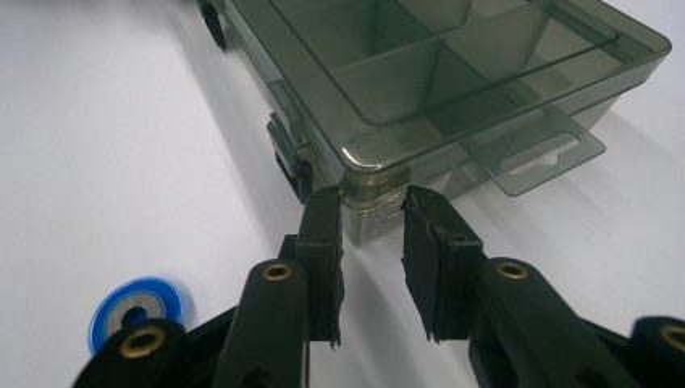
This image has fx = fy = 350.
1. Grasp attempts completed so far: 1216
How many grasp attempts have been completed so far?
So far, 1216 grasp attempts have been completed.
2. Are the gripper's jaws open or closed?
Open
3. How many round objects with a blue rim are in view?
Just one
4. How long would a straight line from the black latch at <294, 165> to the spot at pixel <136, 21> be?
7.1 in
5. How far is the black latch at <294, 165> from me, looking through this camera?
4.6 in
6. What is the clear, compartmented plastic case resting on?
The case is resting on a white surface.
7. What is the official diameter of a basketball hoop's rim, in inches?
A basketball hoop's rim is 18 inches in diameter.
